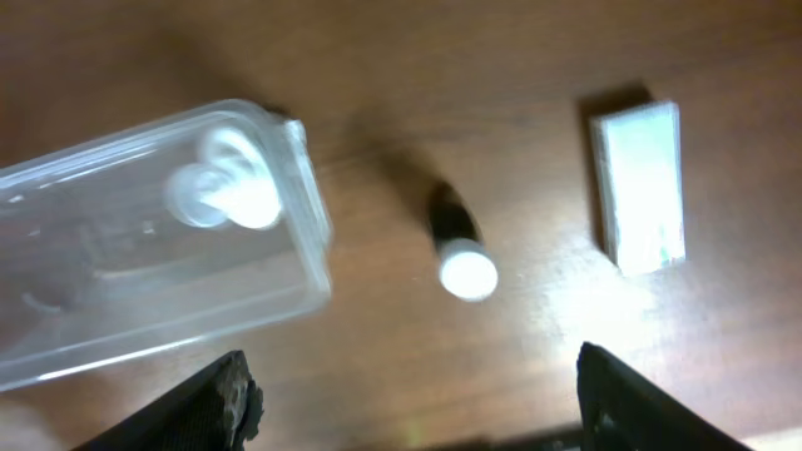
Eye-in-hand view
For this image, determine the depth of the white cap at pixel (469, 274). Tell me briefly.

Around 233 mm.

Report the point-to-point distance between the white cap at pixel (469, 274) and the container at pixel (166, 229). Tell me briefly.

About 262 mm.

I'm about to grab the white cap at pixel (469, 274). How wide is it? Tell me briefly.

About 32 mm across.

How far from the camera would you say the container at pixel (166, 229) is? Answer in a sentence.

It's roughly 343 mm from the lens.

